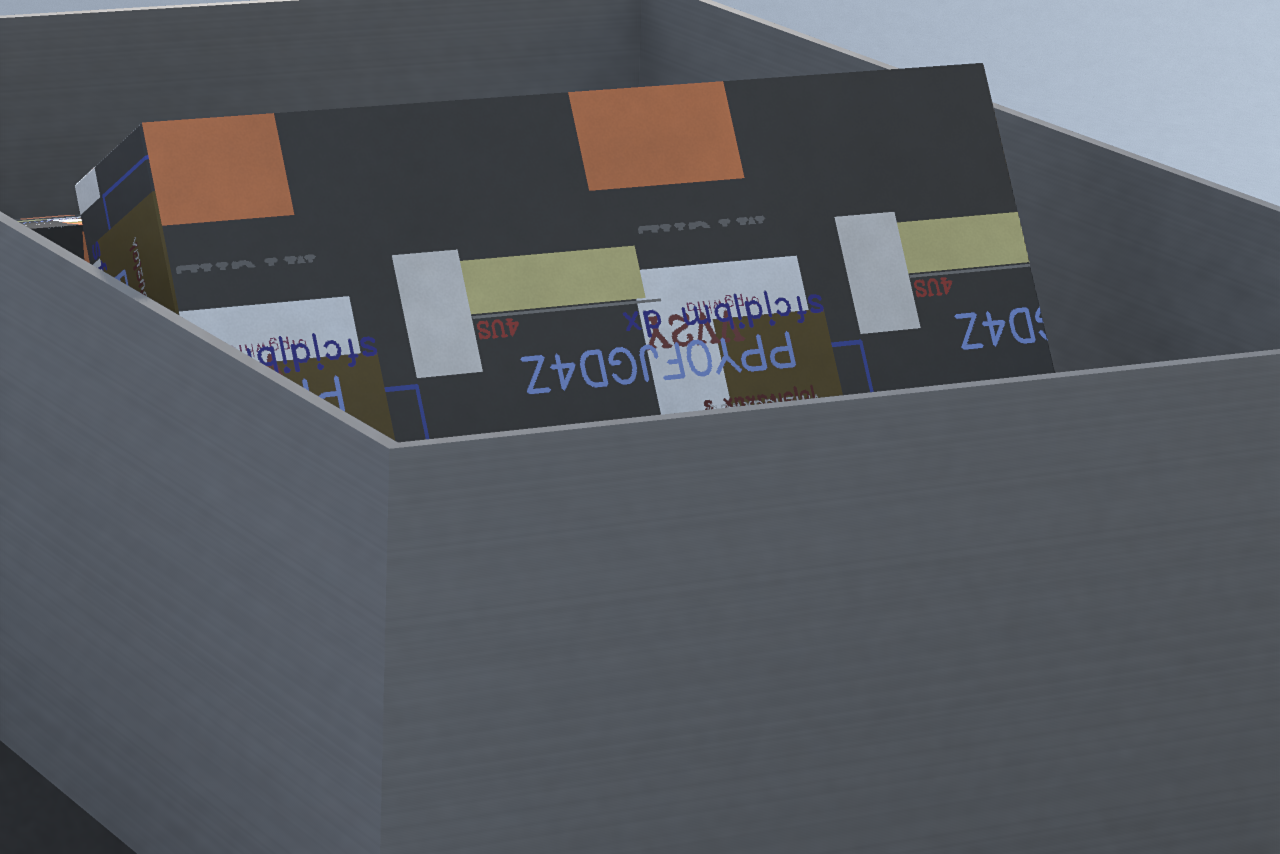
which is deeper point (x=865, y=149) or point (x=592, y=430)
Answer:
Point (x=865, y=149)
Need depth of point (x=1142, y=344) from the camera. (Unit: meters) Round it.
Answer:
1.7 metres
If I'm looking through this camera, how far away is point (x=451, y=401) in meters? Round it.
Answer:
1.5 metres
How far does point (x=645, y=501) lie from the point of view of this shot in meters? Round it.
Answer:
1.4 metres
